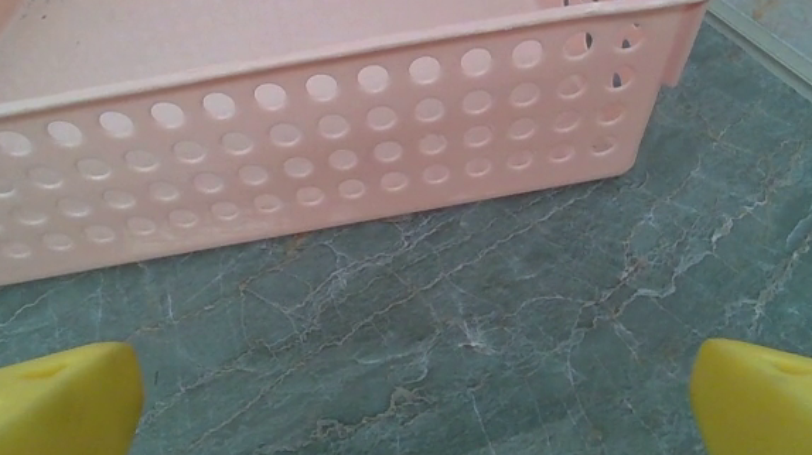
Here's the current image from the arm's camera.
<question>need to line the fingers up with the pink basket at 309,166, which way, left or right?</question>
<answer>Left.</answer>
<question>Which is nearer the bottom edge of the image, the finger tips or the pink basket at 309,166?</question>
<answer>The finger tips.</answer>
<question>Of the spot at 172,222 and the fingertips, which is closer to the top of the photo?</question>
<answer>The spot at 172,222.</answer>
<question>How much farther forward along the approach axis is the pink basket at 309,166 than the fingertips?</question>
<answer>0.090 meters.</answer>
